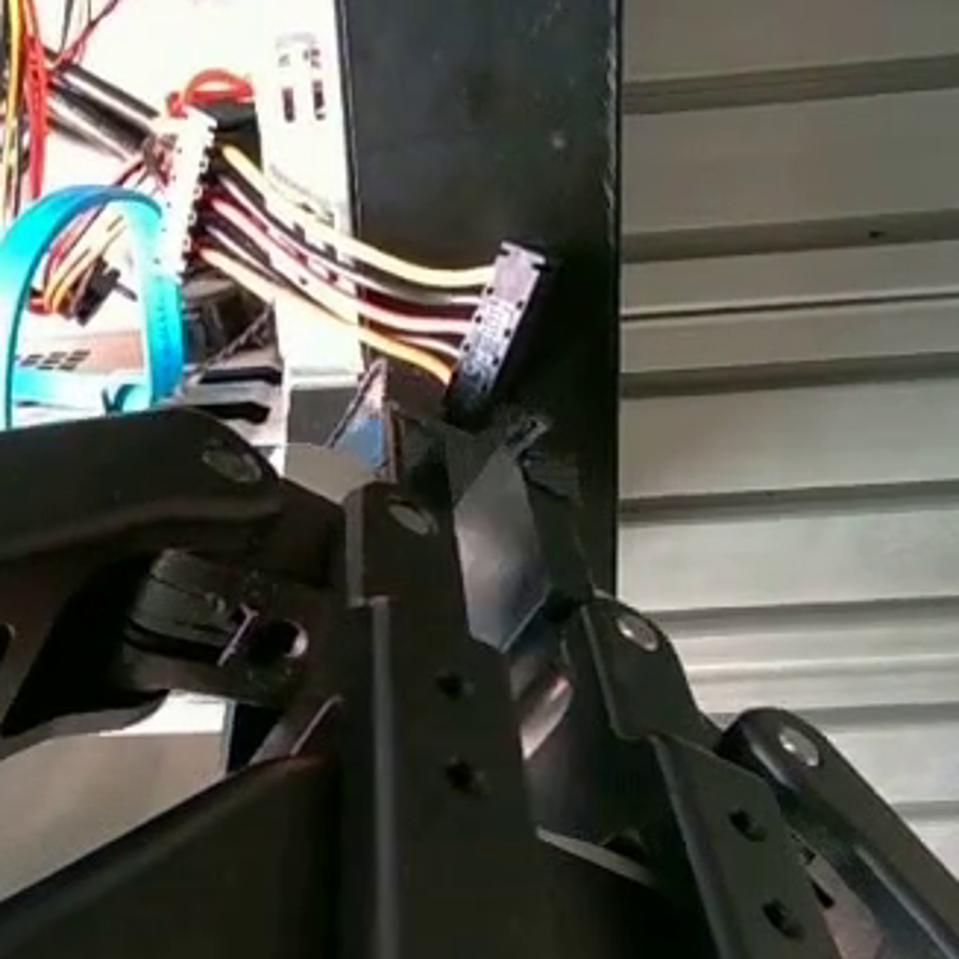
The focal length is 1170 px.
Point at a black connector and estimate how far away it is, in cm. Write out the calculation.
Pixel: (491, 347)
Opposite edges: (466, 423), (525, 248)
Apparent size = √((525 - 466)² + (423 - 248)²) = 185 px
Real size ≈ 2.6 cm
Distance from the camera = focal length · real size / apparent size = 1170 · 2.6 / 185 = 16.4 cm
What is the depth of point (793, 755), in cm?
11.8
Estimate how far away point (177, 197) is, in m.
0.162
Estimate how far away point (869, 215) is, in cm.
32.3
